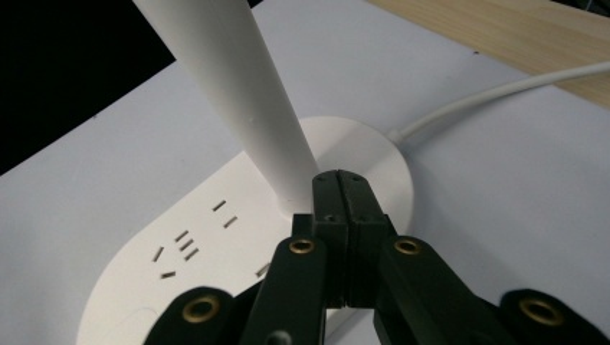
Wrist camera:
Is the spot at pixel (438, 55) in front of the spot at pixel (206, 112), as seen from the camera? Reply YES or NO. YES
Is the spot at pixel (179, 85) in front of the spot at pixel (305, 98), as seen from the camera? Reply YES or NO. NO
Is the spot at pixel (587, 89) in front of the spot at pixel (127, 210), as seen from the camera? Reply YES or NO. YES
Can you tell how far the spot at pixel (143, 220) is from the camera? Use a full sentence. In this image, the depth of the spot at pixel (143, 220) is roughly 8.4 inches.
